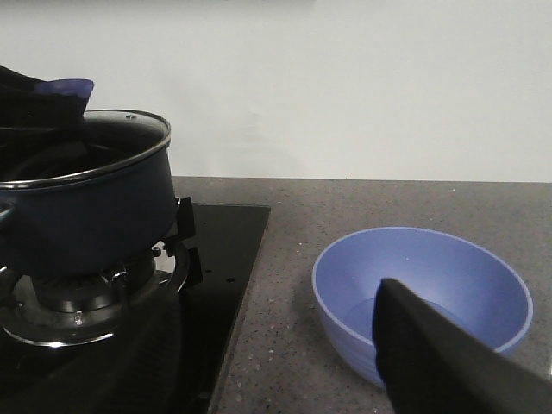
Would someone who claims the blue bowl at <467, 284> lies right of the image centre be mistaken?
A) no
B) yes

A

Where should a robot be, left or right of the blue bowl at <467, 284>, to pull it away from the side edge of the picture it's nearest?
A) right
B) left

B

